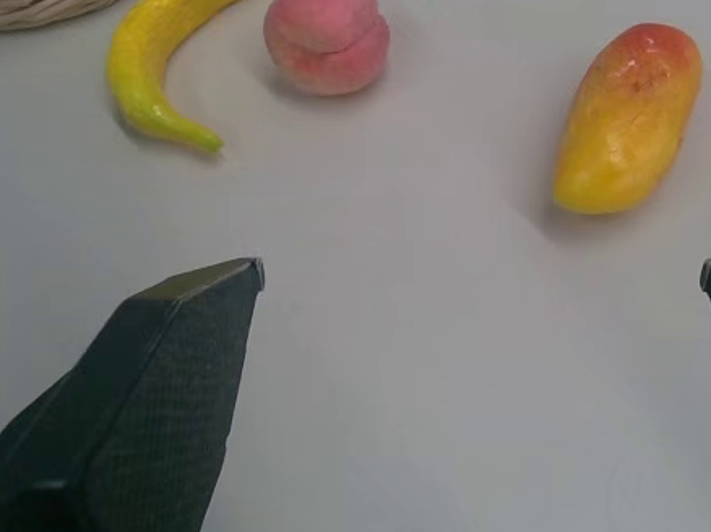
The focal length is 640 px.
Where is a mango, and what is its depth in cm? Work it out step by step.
Pixel: (625, 117)
Opposite edges: (572, 101), (682, 140)
Size in the image = sqrt((682 - 572)^2 + (140 - 101)^2) = 117 px
Actual size: about 5.0 cm
Distance from the camera = focal length * actual size / size in the image = 640 * 5.0 / 117 = 27.4 cm
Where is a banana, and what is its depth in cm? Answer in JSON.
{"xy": [177, 25], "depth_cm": 34.4}
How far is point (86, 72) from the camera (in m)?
0.346
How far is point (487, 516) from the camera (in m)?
0.223
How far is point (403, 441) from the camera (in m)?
0.237
